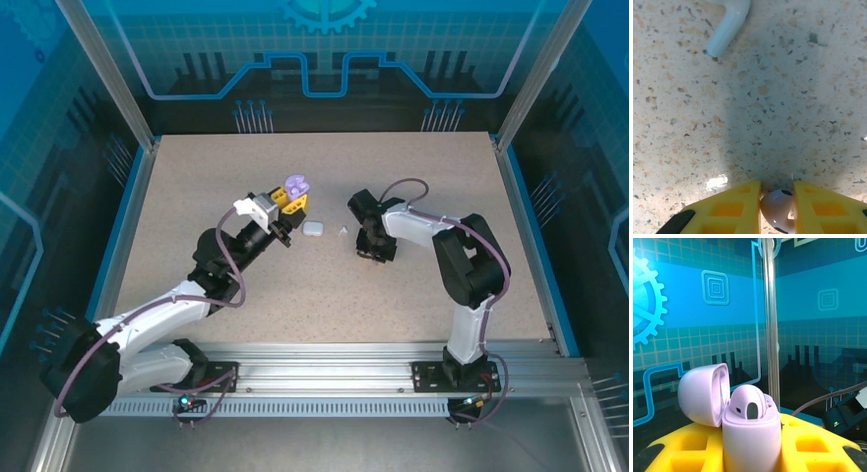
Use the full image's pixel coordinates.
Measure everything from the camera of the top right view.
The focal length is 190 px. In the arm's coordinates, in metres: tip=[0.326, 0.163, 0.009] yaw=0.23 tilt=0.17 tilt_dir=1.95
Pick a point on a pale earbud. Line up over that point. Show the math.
Pale earbud: pixel (775, 208)
Spot straight below the gripper: (777, 189)
Offset right in the picture ~ 0.000 m
Offset up in the picture ~ -0.002 m
Picture right, in the arm's axes = (cos(yaw), sin(yaw)) = (cos(0.23), sin(0.23)) = (0.974, 0.228)
Picture up, in the arm's axes = (-sin(yaw), cos(yaw)) = (-0.228, 0.974)
Move = offset right * picture right + offset up * picture up = 0.000 * (0.974, 0.228) + (-0.002) * (-0.228, 0.974) = (0.000, -0.002) m
Goal = tip + move = (0.326, 0.163) + (0.000, -0.002) = (0.326, 0.161) m
Distance to move = sqrt(0.000**2 + (-0.002)**2) = 0.002 m
Lined up before moving (within 0.02 m)? 0.002 < 0.02, so yes
